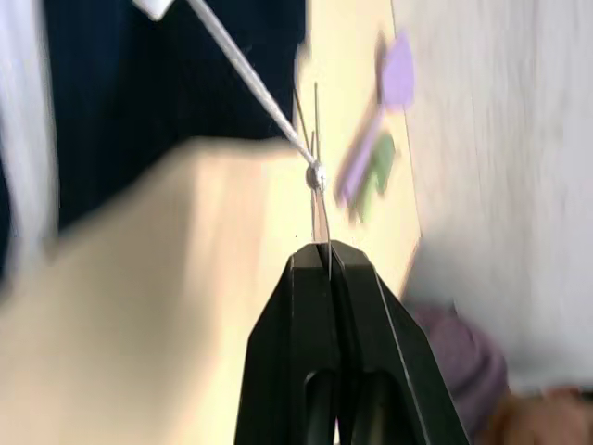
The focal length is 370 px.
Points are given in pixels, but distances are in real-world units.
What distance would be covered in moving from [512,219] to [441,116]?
0.772ft

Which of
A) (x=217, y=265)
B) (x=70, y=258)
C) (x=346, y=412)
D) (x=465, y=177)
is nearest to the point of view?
(x=346, y=412)

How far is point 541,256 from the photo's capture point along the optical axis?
2.211 ft

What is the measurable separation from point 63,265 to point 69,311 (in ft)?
0.061

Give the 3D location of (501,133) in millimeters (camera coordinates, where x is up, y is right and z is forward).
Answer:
(140, 336, 580)

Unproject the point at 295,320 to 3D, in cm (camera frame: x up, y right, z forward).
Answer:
(-1.8, 0.1, 6.5)

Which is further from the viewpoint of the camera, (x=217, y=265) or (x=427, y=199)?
(x=427, y=199)

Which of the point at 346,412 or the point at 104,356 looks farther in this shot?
the point at 104,356

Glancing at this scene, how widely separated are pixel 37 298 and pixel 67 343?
0.074ft

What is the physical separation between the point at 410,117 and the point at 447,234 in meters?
0.254

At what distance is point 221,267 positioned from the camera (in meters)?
0.215

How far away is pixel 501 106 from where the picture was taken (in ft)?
1.820

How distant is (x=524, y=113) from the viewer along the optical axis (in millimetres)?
547

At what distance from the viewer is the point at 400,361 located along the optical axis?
5.9cm

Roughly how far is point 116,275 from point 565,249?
2.449ft

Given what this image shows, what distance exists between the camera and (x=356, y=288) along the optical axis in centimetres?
7.1

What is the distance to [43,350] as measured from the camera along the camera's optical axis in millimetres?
135

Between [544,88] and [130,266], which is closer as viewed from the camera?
[130,266]

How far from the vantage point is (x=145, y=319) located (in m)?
0.169

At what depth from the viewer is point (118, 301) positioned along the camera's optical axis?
0.518 feet

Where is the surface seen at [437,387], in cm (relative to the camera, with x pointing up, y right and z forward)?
(-2.6, 2.3, 5.8)

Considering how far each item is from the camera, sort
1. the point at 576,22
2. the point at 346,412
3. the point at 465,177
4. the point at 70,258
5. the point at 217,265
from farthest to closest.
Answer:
the point at 465,177 → the point at 576,22 → the point at 217,265 → the point at 70,258 → the point at 346,412
